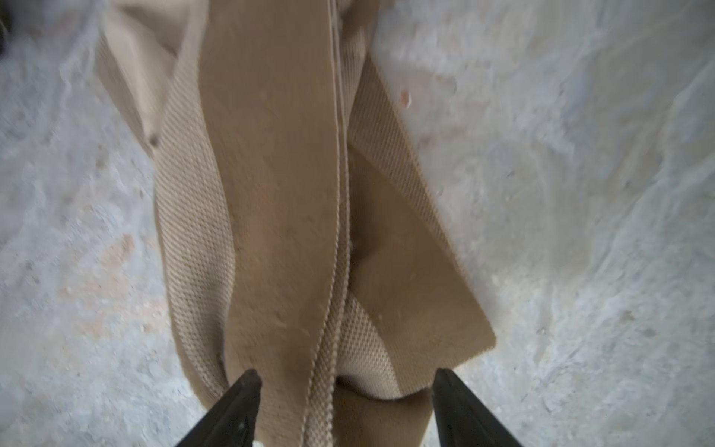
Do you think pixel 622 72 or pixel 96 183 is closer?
pixel 622 72

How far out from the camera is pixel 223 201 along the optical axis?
0.13 metres

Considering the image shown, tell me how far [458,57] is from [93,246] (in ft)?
0.96

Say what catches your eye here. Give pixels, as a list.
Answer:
- tan scarf [278,193]

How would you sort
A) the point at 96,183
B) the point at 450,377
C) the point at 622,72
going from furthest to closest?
the point at 96,183, the point at 622,72, the point at 450,377

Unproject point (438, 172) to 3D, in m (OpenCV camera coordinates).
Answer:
(0.054, -0.034, 0.150)

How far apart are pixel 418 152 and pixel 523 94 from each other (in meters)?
0.06

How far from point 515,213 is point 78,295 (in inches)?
13.18

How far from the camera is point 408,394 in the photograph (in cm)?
14.2

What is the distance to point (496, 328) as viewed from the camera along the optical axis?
0.499ft

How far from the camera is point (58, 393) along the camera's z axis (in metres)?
0.22

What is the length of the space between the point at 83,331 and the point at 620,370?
1.270ft

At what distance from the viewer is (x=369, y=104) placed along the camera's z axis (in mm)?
150

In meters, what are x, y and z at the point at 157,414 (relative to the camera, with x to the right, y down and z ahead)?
(-0.157, 0.138, 0.206)

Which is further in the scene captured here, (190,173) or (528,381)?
(528,381)

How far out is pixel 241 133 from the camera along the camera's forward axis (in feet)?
0.42

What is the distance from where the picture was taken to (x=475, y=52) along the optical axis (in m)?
0.14

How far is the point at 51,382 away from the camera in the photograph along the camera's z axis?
22.4 centimetres
